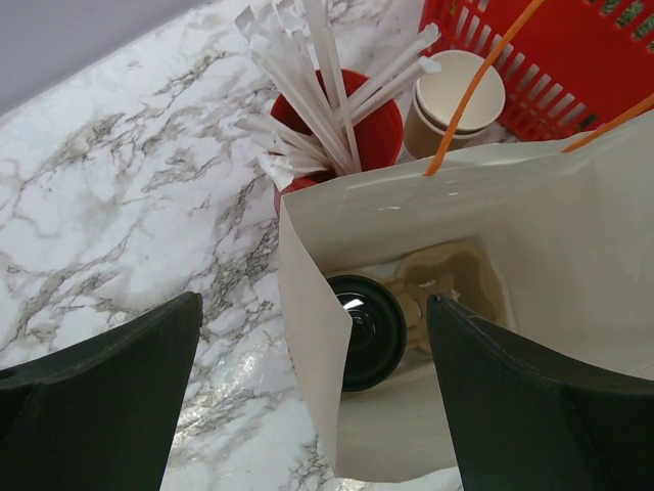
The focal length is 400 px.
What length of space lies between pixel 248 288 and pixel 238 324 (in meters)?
0.038

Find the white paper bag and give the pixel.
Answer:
(511,225)

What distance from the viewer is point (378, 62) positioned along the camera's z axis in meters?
0.508

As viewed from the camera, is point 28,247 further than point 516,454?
Yes

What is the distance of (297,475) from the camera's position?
0.382m

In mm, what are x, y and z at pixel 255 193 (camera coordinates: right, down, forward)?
(-83, -63, 449)

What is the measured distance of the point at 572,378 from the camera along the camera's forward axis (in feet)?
0.229

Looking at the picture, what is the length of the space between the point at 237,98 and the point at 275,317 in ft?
0.865

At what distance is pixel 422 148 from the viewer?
0.436 metres

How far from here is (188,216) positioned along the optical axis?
0.436 meters

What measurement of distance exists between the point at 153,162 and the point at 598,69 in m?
0.450

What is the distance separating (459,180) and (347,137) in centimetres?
16.9

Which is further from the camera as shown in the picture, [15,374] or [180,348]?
[180,348]

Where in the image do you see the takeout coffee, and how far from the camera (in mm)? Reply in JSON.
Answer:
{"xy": [373, 327], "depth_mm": 300}

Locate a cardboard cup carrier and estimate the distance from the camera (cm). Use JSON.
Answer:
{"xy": [450, 281], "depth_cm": 41.6}

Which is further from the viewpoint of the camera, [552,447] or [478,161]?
[478,161]

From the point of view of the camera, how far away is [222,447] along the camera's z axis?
382mm

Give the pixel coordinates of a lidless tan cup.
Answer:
(455, 97)

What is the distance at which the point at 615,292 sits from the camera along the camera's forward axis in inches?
10.03

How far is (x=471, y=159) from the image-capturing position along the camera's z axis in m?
0.186

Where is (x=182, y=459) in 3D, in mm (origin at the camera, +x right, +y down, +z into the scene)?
(-140, 198, 376)
